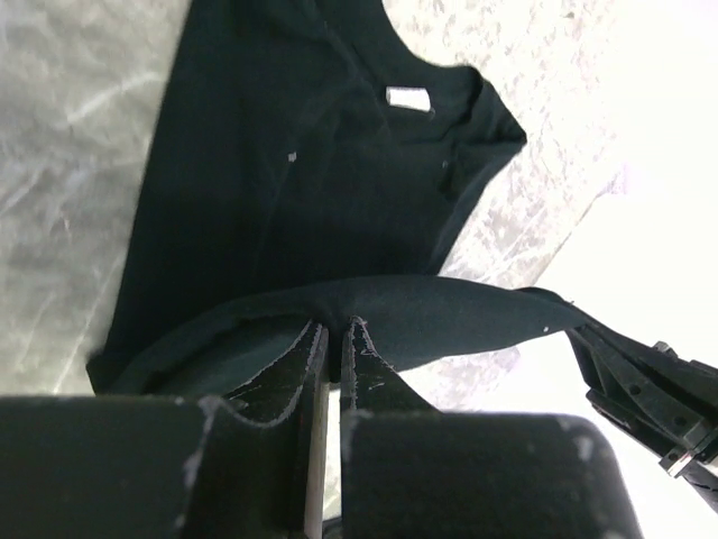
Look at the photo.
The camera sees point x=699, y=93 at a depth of 19.7 inches.
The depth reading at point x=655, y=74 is 20.3 inches.
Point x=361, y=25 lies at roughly 9.5 inches from the camera.
